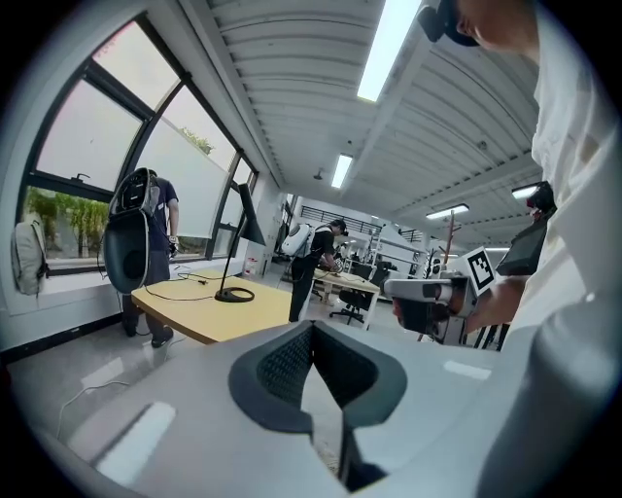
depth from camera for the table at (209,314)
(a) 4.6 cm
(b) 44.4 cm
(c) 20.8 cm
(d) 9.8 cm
b
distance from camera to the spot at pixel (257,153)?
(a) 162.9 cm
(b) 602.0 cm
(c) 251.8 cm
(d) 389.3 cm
c
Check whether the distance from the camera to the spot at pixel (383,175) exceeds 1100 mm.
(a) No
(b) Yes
b
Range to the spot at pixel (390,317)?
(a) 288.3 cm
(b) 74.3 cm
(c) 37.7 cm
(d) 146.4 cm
a
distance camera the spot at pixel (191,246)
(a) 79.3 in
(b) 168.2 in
a
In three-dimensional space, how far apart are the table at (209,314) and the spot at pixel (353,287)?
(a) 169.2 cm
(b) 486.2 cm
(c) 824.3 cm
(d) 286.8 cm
a
